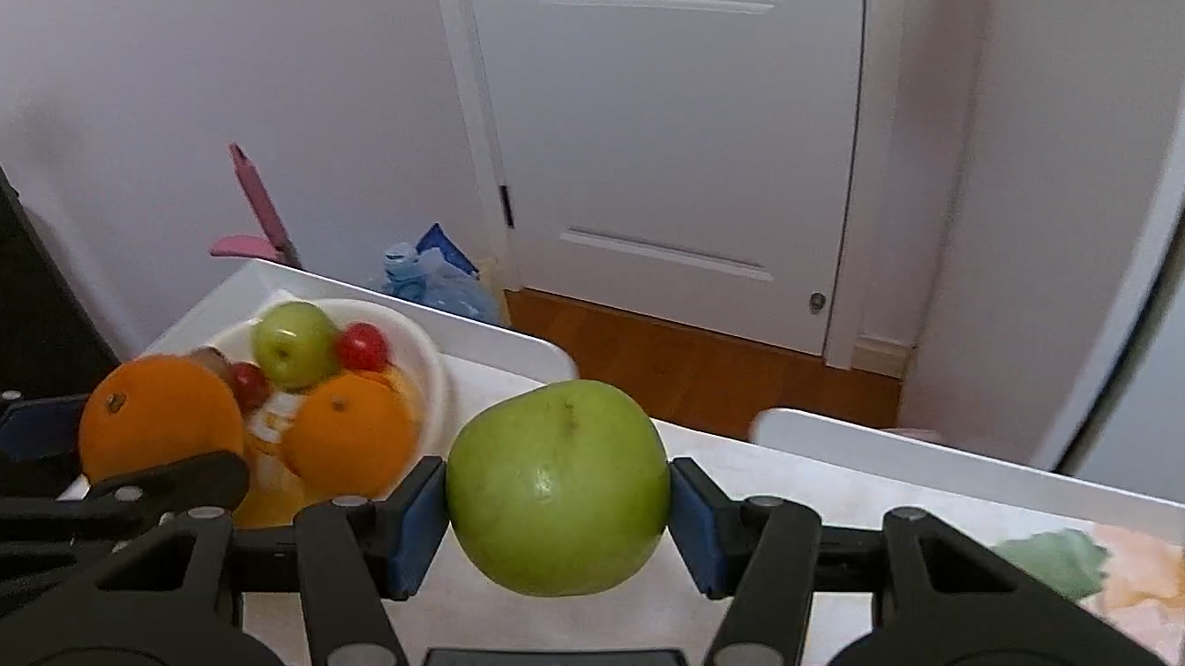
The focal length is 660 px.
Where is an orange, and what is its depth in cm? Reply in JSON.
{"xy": [158, 411], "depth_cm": 15.7}
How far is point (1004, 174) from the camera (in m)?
0.579
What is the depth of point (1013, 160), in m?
0.536
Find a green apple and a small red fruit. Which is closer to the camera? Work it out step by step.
Green apple: at (560, 479), depth ≈ 11.4 cm
Small red fruit: at (359, 347), depth ≈ 38.4 cm
Depths: 11.4 < 38.4
Closer: green apple
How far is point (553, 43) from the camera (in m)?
1.191
